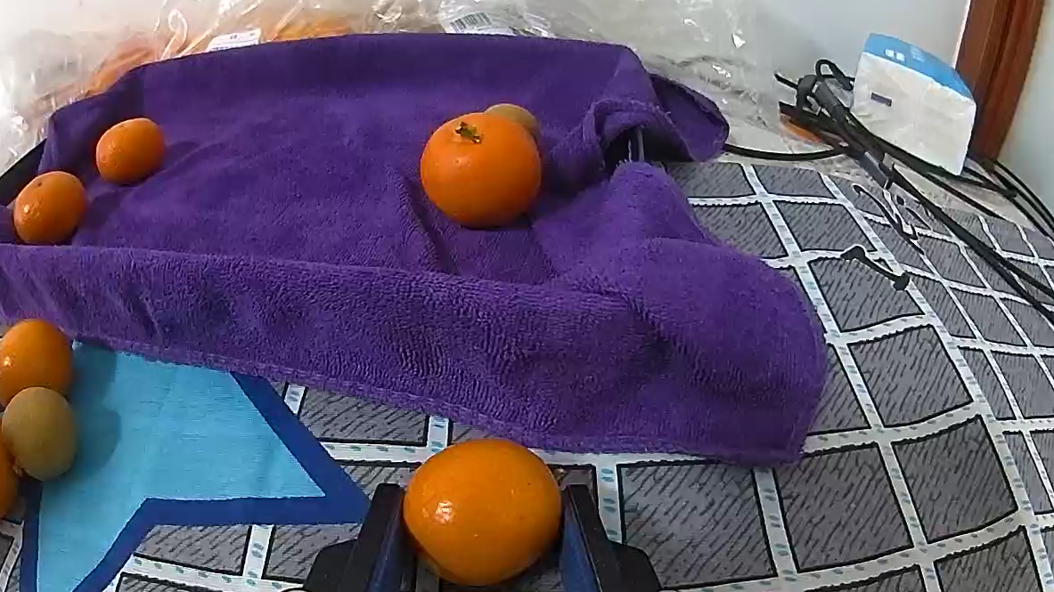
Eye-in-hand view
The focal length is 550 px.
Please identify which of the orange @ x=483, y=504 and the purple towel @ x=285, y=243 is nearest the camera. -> the orange
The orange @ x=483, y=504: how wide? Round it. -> approximately 3 cm
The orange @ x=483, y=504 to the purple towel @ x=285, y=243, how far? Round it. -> approximately 13 cm
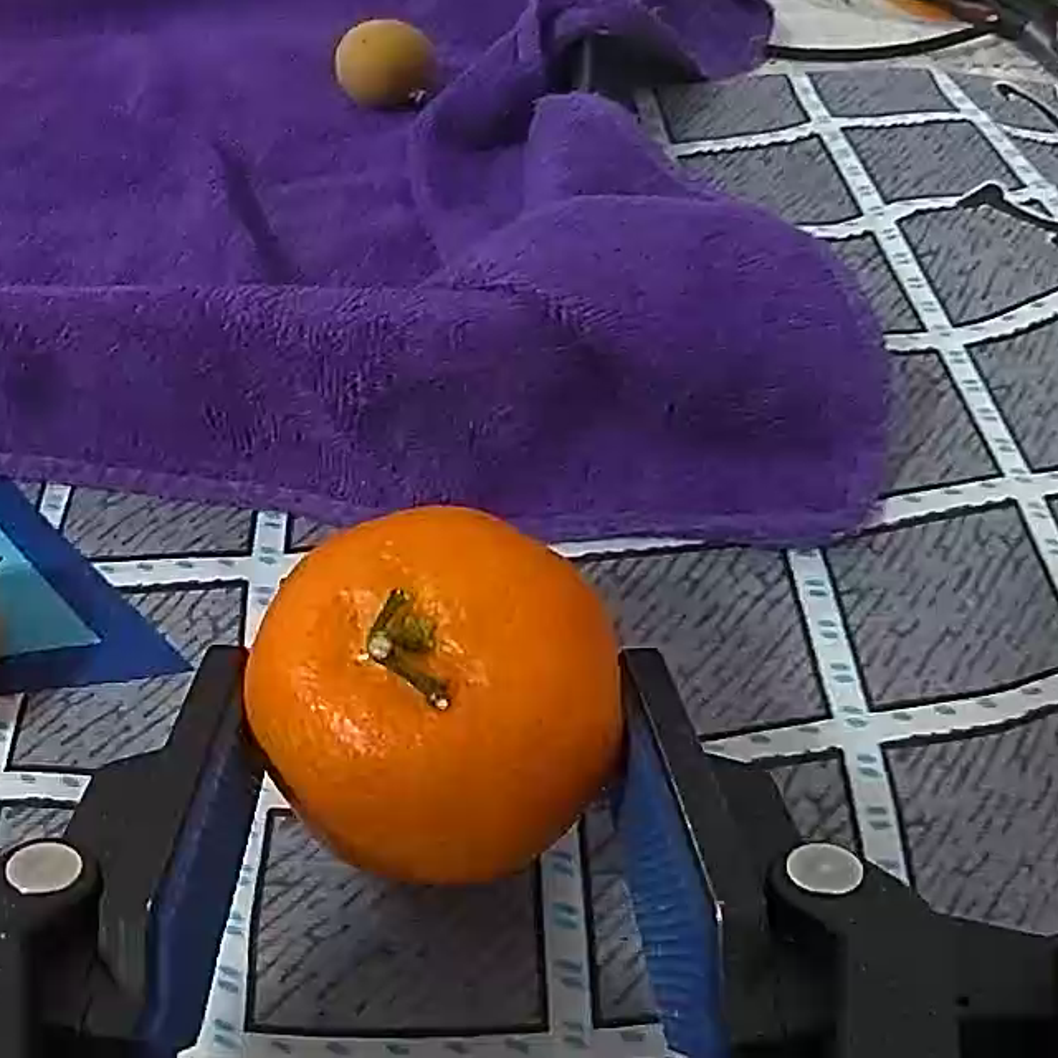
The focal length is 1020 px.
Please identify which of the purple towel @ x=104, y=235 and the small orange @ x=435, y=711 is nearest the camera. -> the small orange
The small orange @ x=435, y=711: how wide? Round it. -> approximately 4 cm
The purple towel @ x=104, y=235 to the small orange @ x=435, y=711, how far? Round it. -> approximately 17 cm
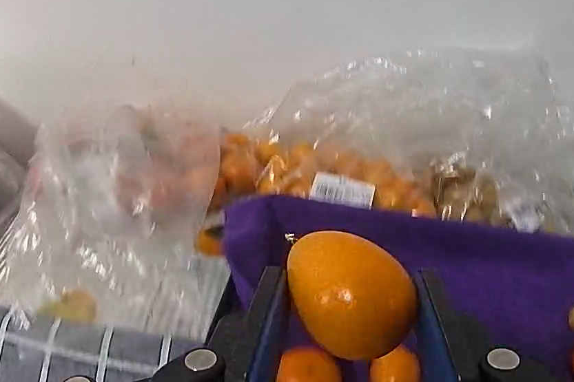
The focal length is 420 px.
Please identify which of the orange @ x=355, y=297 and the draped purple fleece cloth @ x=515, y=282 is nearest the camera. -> the orange
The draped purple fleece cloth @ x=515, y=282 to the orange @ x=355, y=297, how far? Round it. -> approximately 28 cm
